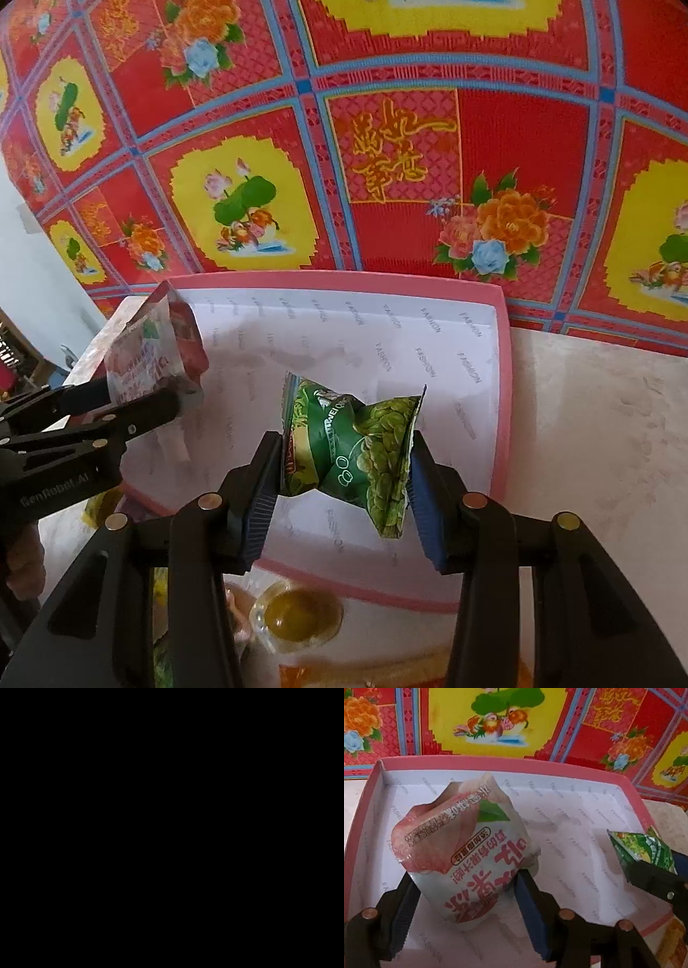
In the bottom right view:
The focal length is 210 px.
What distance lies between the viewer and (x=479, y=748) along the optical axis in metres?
0.181

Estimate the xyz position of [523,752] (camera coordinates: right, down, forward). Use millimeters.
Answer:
(9, -72, 197)

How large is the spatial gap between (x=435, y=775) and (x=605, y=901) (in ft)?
0.629

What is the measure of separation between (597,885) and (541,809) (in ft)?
0.294

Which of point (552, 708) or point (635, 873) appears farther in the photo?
point (552, 708)

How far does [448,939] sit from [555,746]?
0.191 meters

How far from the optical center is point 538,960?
0.127 m

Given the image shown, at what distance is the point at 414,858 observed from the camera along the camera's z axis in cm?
9.5

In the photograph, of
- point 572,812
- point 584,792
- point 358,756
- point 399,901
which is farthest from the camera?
point 584,792

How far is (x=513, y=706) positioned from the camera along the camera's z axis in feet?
0.506

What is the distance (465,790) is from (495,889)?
5.7 centimetres

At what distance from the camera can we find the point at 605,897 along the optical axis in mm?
171

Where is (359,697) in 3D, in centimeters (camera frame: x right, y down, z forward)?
(-11.4, -10.2, 10.5)

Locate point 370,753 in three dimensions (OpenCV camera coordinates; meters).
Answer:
(-0.130, -0.070, 0.151)

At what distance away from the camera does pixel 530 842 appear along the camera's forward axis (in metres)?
0.123

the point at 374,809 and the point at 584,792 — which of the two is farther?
the point at 584,792

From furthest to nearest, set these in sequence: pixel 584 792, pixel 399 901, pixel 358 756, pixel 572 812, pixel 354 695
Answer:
pixel 584 792 → pixel 572 812 → pixel 358 756 → pixel 354 695 → pixel 399 901

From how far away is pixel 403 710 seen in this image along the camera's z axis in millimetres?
130

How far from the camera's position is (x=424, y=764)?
0.549 ft

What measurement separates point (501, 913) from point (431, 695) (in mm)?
169

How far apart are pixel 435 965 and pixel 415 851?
0.077 m

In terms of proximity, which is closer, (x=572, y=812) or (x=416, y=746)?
(x=416, y=746)

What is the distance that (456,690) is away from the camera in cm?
13.0
